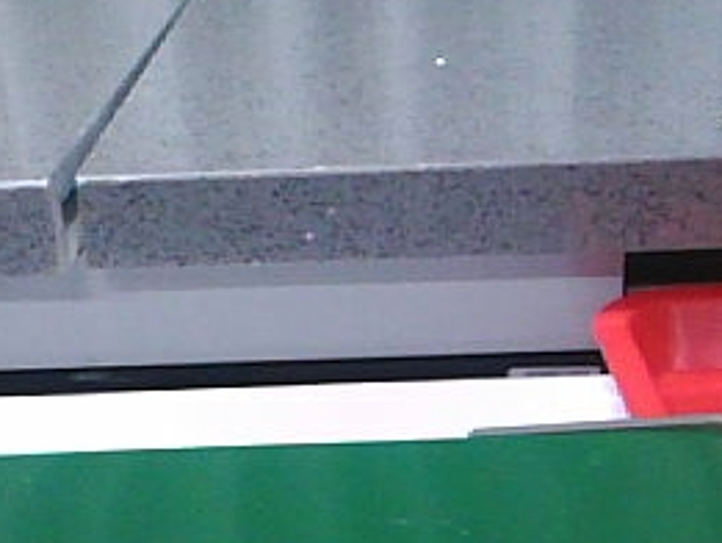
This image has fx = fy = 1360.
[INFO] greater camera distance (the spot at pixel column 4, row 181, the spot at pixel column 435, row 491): the spot at pixel column 4, row 181
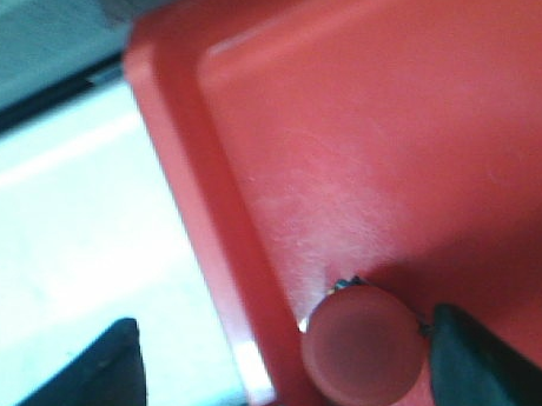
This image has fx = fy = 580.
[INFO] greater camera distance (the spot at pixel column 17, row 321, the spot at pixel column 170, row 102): the spot at pixel column 17, row 321
